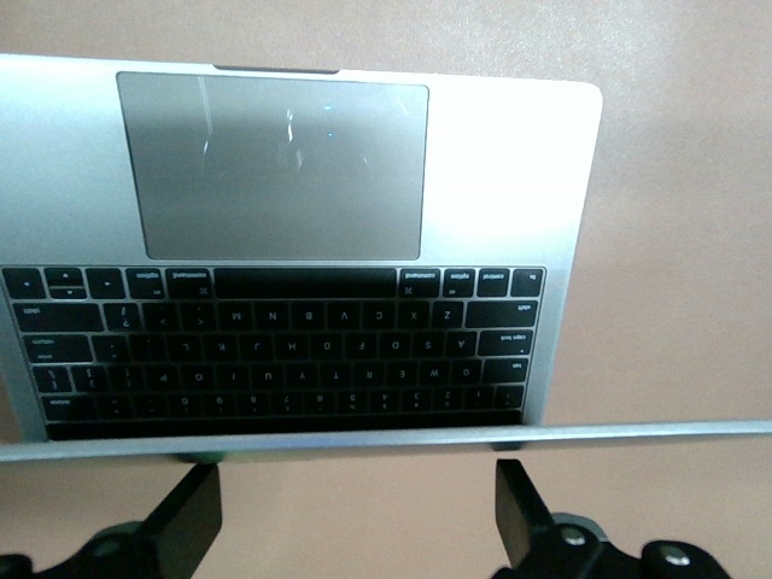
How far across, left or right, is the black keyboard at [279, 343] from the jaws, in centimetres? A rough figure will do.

5 centimetres to the left

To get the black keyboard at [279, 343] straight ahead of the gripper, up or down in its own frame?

up

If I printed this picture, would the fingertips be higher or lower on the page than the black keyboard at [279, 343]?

lower

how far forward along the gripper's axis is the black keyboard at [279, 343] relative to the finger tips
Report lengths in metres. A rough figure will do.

0.09 metres

